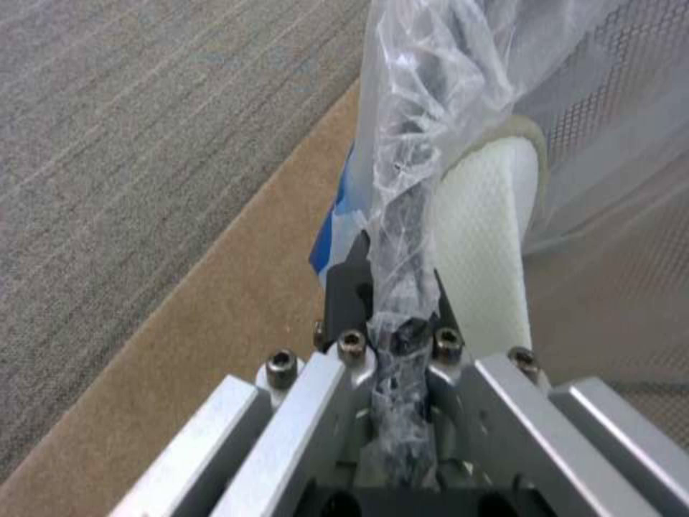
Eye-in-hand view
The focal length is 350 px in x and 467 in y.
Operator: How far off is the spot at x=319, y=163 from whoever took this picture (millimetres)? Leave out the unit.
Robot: 589
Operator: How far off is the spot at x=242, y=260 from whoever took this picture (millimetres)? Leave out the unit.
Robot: 499
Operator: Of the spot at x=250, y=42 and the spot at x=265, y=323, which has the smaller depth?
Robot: spot at x=265, y=323
